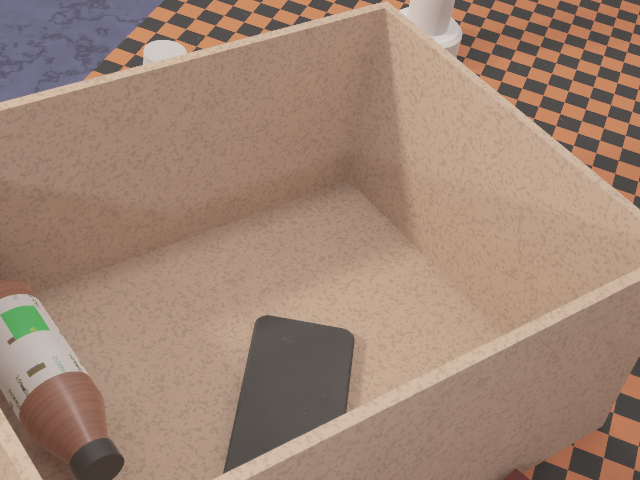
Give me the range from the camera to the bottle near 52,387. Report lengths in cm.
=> 65.1 cm.
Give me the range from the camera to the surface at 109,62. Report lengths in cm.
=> 99.0 cm.
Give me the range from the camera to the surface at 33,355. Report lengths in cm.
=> 66.6 cm.
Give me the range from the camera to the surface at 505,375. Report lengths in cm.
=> 58.9 cm.
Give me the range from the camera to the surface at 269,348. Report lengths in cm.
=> 75.2 cm.
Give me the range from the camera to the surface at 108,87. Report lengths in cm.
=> 68.6 cm.
